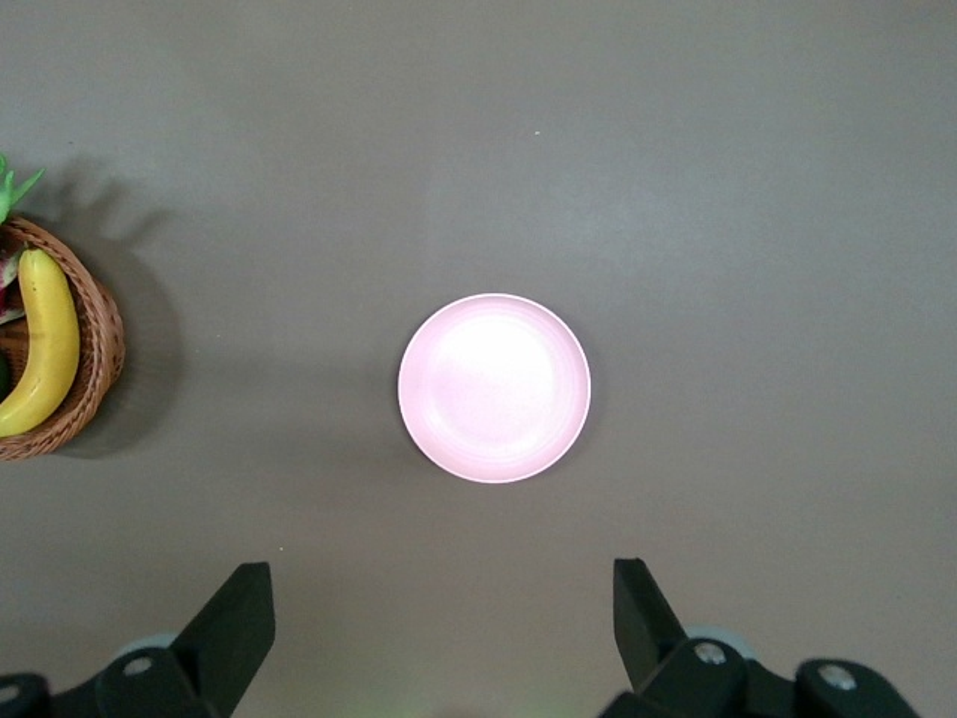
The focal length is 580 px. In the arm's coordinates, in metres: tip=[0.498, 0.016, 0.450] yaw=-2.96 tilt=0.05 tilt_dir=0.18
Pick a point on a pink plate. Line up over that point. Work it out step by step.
Pink plate: pixel (494, 374)
Going straight down, the gripper lands at: (489, 369)
Error right in the image ≈ 0.005 m
Error up in the image ≈ -0.006 m
Image right, in the arm's axes = (cos(yaw), sin(yaw)) = (cos(-2.96), sin(-2.96)) = (-0.984, -0.181)
Image up, in the arm's axes = (-sin(yaw), cos(yaw)) = (0.181, -0.984)
Move = error right · image right + error up · image up = 0.005 · (-0.984, -0.181) + (-0.006) · (0.181, -0.984) = (-0.006, 0.005) m
New position = tip + move = (0.498, 0.016) + (-0.006, 0.005) = (0.492, 0.021) m
Distance to move = √((-0.006)² + 0.005²) = 0.008 m
Lined up before the move (within 0.02 m)? 0.008 < 0.02, so yes
